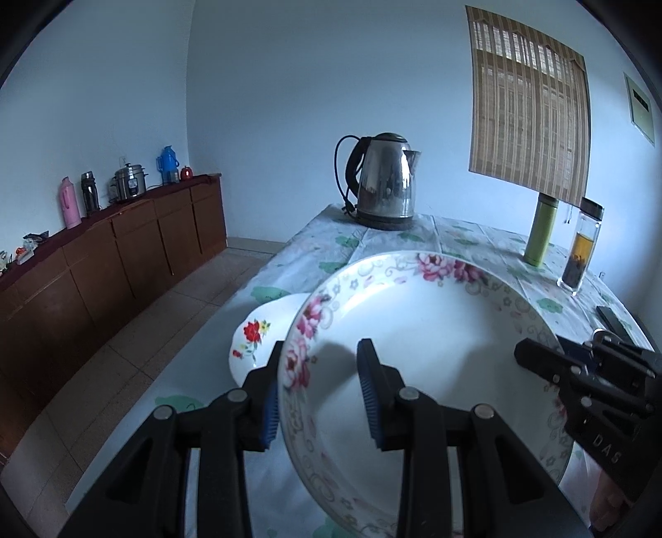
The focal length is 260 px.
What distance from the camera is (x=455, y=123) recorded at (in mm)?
1351

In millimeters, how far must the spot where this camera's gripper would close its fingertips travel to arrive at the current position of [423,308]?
71

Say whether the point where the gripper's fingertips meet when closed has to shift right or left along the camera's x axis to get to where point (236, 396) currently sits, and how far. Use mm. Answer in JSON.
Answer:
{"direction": "left", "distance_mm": 28}

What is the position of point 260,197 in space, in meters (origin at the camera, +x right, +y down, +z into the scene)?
(-0.558, -0.761, 2.122)

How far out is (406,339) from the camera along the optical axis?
0.142 m

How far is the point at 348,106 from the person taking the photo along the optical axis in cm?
152.4

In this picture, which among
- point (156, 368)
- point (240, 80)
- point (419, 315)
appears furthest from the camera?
point (240, 80)

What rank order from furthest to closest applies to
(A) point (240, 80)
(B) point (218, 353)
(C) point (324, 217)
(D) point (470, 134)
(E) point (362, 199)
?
1. (A) point (240, 80)
2. (D) point (470, 134)
3. (C) point (324, 217)
4. (E) point (362, 199)
5. (B) point (218, 353)

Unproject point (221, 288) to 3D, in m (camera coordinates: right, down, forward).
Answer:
(-0.777, 0.043, 1.825)

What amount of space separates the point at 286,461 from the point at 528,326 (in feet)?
0.672

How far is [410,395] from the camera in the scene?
76mm

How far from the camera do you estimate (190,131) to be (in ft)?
6.434

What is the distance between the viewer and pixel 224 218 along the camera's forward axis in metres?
2.348

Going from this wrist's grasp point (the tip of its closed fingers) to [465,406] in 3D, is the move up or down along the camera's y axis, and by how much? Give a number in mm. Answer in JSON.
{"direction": "down", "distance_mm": 34}

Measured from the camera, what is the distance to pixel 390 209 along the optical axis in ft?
1.984

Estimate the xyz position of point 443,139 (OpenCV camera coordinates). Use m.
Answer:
(0.852, -1.021, 1.442)

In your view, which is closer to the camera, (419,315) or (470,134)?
(419,315)

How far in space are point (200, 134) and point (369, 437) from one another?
8.842ft

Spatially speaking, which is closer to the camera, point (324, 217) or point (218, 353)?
point (218, 353)

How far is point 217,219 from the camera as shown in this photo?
7.396 feet

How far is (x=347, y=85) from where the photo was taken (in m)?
1.432

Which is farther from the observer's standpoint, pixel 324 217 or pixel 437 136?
pixel 437 136

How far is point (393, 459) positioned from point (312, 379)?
56 mm

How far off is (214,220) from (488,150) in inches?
95.90

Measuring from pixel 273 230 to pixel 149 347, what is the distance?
4.799ft

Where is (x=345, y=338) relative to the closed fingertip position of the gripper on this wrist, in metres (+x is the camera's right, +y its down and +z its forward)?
(0.012, -0.005, 0.003)

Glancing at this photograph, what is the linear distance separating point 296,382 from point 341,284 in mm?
60
